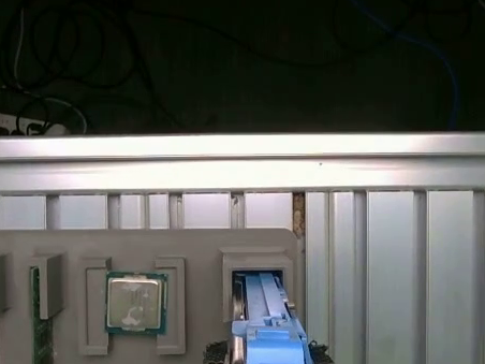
Question: What's the small square chip's width?
[A] 5.0 cm [B] 7.0 cm [C] 9.9 cm [D] 3.5 cm
Answer: D

Question: Estimate the distance between the camera and the small square chip.
[A] 25.4 cm [B] 39.6 cm
Answer: A

